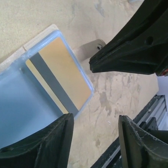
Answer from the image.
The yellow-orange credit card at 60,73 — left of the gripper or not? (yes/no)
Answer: Yes
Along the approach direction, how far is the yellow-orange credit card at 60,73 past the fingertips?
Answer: Roughly 5.7 centimetres ahead of the tips.
